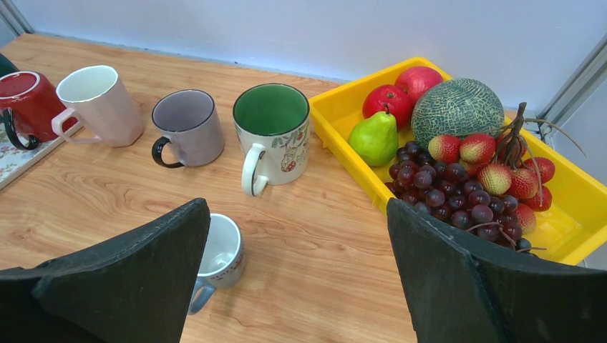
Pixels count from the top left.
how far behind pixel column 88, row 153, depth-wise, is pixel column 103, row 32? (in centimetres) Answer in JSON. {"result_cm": 20.2}
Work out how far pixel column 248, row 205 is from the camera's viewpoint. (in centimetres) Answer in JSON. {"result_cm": 44.3}
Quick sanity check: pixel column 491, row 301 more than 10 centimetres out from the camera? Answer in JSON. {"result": false}
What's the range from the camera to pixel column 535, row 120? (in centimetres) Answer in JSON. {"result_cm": 53.1}
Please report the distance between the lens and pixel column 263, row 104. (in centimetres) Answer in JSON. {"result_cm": 44.7}
